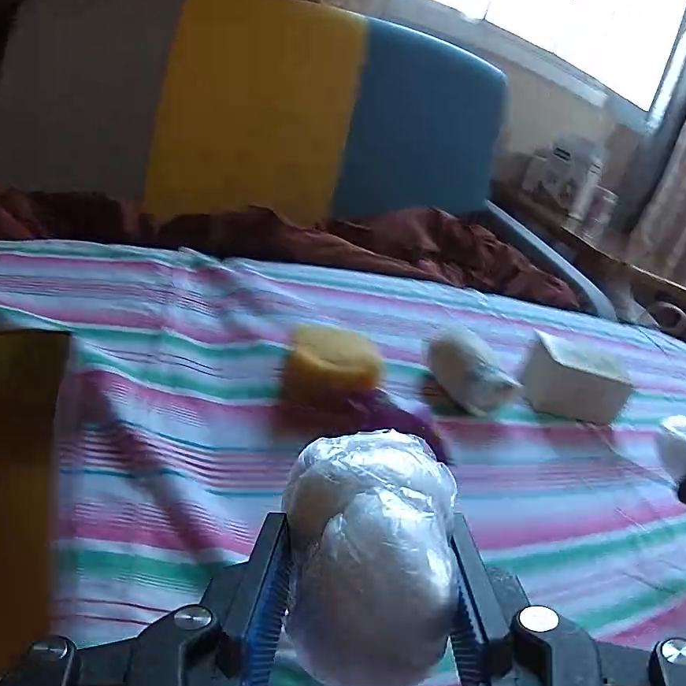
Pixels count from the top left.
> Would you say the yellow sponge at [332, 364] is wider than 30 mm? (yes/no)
Yes
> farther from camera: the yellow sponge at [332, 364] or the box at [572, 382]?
The box is farther.
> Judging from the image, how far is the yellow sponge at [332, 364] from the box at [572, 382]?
It comes to 21.3 cm.
